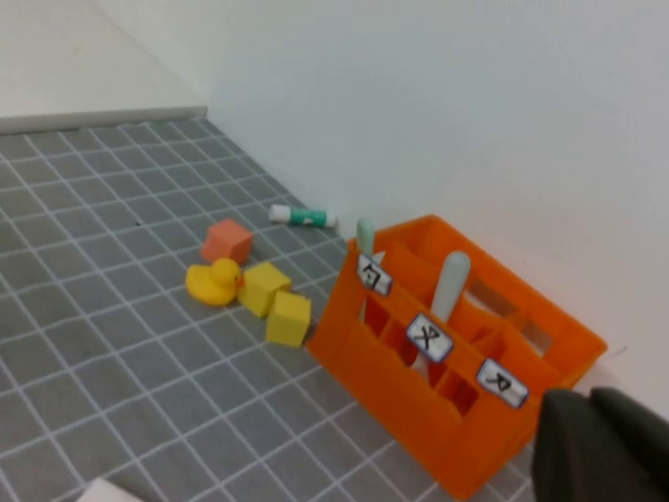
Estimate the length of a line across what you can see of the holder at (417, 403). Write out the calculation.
Real size: about 18.3 cm
Opposite edges: (373, 416), (501, 264)
Apparent size = sqrt((501 - 373)^2 + (416 - 264)^2) = 199 px
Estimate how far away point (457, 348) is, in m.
0.480
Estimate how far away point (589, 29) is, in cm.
53.8
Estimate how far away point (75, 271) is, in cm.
58.6
